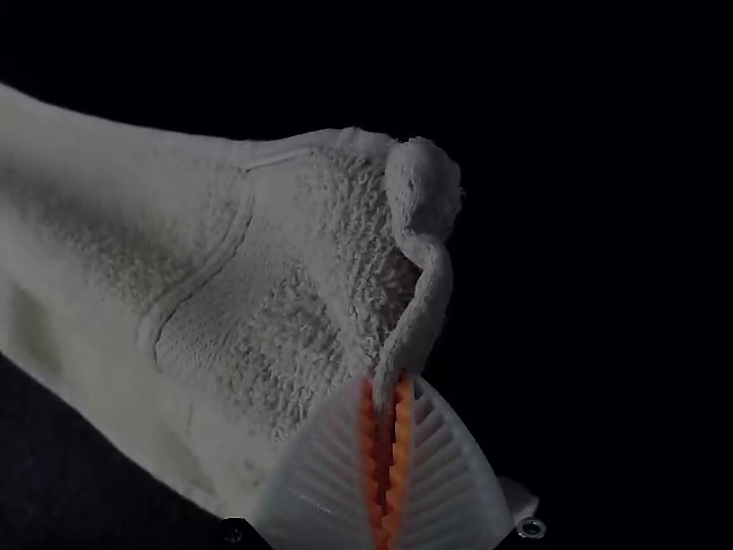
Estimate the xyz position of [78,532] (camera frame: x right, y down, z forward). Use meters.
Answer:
(-0.161, 0.134, 0.283)

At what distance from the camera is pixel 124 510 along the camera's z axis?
0.269 meters

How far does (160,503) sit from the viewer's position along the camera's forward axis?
0.846 feet

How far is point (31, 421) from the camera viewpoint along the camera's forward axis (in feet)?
1.027

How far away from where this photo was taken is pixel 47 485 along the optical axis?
300 millimetres

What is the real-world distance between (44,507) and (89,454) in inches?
2.54

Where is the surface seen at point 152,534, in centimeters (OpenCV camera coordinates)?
(-10.4, 11.6, 25.8)

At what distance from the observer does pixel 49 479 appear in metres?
0.300

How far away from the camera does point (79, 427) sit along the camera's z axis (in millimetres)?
291

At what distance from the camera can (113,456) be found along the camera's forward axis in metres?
0.276

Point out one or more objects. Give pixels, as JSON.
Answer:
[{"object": "towel", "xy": [276, 288]}]

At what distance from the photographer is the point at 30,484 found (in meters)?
0.308
